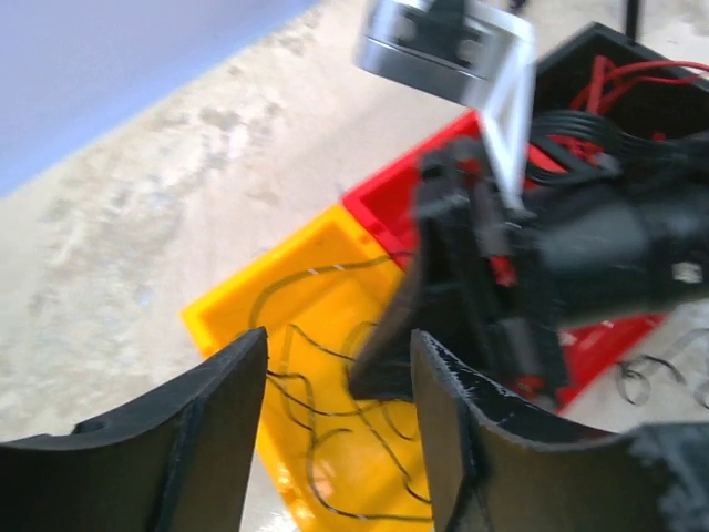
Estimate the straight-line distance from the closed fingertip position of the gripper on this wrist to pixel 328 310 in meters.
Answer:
0.178

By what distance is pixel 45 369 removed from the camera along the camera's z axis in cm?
33.7

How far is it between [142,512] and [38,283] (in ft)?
1.320

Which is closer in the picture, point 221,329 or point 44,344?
point 221,329

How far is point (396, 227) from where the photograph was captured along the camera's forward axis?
323 millimetres

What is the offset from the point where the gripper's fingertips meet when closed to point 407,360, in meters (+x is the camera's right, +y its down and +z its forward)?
(0.028, 0.015, 0.038)

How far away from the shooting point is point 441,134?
0.293 meters

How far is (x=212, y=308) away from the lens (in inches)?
10.06

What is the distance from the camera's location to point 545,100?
327 millimetres

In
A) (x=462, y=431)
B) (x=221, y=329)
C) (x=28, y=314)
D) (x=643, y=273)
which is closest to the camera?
(x=462, y=431)

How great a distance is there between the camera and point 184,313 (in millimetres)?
255

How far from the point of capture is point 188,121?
443 mm

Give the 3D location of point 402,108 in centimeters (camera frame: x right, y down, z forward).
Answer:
(3.9, -15.4, 41.2)

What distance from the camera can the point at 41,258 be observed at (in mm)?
387

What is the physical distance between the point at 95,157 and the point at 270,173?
0.636ft

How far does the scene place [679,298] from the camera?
0.141 metres

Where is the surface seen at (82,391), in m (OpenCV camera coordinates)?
(-0.212, 0.093, 0.325)

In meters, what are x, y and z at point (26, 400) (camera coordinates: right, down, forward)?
(-0.258, 0.101, 0.328)

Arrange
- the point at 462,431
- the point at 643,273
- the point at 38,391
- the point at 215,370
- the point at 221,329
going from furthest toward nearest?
1. the point at 38,391
2. the point at 221,329
3. the point at 643,273
4. the point at 215,370
5. the point at 462,431

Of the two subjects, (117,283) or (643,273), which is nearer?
(643,273)

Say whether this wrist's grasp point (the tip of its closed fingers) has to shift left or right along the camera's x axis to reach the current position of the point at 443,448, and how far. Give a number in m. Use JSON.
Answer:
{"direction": "right", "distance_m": 0.027}

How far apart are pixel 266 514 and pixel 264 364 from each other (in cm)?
18.2

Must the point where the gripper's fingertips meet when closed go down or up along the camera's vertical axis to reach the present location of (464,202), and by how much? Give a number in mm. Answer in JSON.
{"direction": "up", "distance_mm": 44}

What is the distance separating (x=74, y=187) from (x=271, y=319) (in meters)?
0.274

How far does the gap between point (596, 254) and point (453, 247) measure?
48 millimetres

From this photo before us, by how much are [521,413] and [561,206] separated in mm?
92

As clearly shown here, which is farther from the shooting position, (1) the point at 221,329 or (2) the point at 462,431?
(1) the point at 221,329
